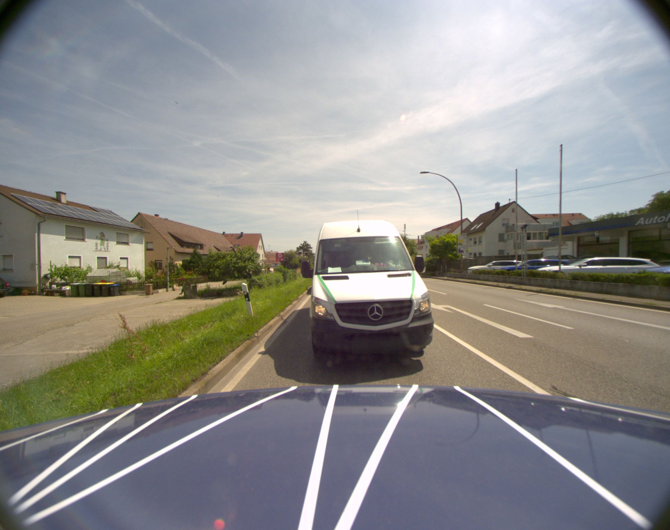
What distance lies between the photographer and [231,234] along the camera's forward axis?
72660 millimetres

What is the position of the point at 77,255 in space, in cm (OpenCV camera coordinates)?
(-2436, -114, 2211)

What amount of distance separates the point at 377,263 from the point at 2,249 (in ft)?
103

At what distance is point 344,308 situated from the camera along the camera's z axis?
10.7ft

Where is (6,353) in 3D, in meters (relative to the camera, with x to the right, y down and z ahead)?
(-9.18, 2.39, 6.54)

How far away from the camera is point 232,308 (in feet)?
28.0

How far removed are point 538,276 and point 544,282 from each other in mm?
873

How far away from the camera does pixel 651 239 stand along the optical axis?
63.8 feet

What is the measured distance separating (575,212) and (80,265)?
9976cm

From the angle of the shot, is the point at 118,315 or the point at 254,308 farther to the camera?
the point at 118,315

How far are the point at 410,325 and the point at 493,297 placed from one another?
945 centimetres

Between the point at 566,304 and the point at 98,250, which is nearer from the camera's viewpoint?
the point at 566,304

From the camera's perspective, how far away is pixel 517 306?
8344 mm

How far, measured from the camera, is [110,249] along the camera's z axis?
83.2 feet

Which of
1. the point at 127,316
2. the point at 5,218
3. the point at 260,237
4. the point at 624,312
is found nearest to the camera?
the point at 624,312

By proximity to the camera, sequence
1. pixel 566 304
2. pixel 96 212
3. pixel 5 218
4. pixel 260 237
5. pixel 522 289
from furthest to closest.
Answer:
pixel 260 237
pixel 96 212
pixel 5 218
pixel 522 289
pixel 566 304

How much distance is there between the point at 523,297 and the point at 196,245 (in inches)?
1776

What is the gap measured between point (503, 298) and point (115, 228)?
35595 mm

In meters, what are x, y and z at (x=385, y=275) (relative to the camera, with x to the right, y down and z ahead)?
(0.88, 0.14, 4.20)

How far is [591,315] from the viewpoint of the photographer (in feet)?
22.2

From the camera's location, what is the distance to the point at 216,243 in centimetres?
5110

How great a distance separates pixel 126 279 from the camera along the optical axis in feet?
74.7
